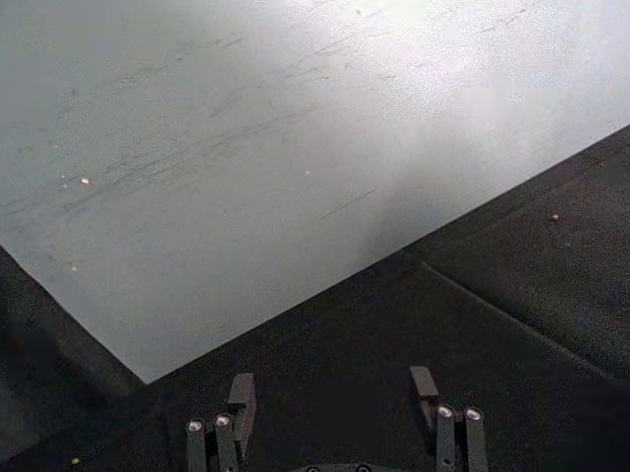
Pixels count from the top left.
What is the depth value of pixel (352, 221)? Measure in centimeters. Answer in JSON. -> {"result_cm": 75.5}
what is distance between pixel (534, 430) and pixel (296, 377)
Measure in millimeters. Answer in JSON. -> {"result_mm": 178}
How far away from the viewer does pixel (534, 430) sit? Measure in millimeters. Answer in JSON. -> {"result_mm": 238}
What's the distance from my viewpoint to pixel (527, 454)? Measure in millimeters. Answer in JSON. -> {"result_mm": 228}
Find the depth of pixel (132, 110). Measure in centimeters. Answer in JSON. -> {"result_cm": 57.8}
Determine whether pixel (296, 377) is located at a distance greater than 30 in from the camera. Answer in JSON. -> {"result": false}
